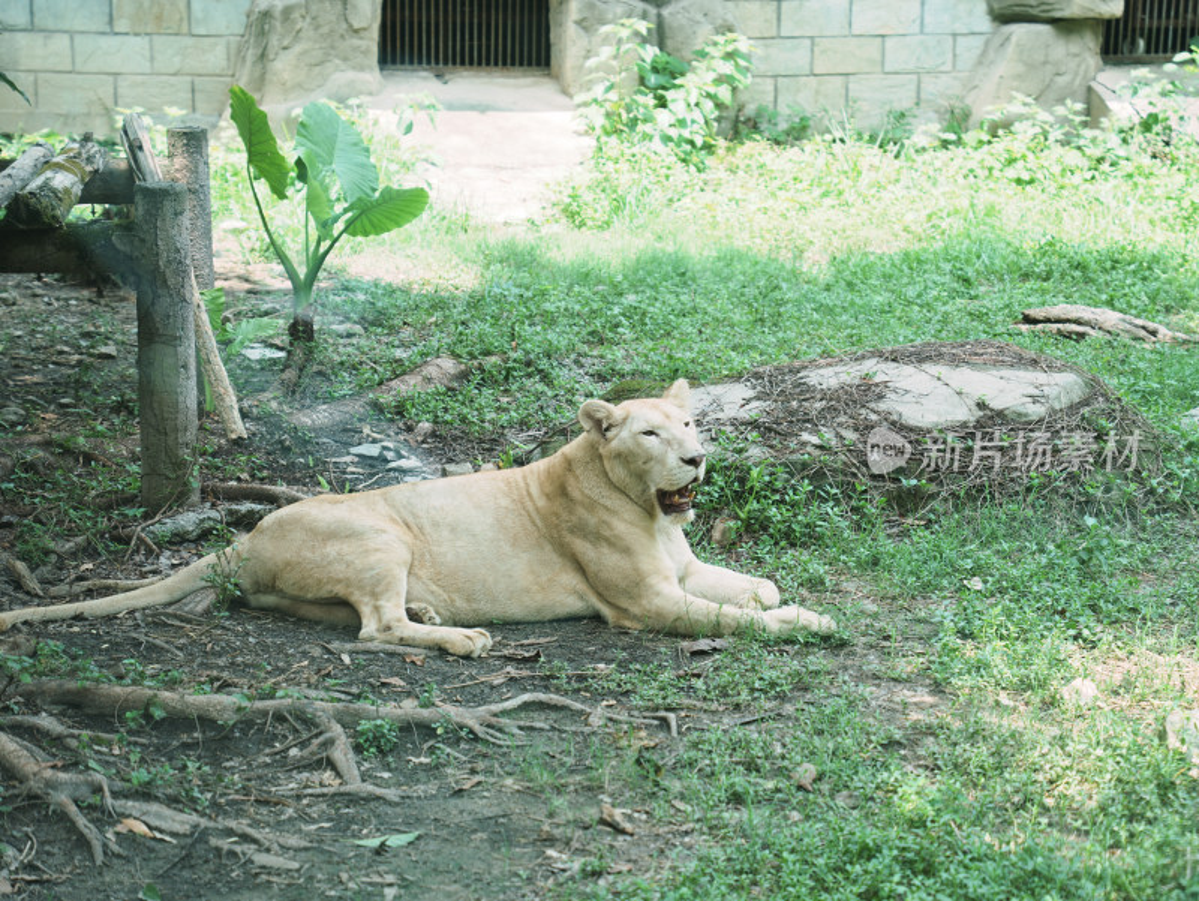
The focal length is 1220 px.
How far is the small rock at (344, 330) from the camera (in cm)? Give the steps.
Edges: (329, 331), (363, 329)
Physical span ≈ 27.2 cm
Span in pixels = √((363 - 329)² + (331 - 329)²) = 34 px
Depth = focal length · physical span / span in pixels = 1220 · 27.2 / 34 = 976.0 cm
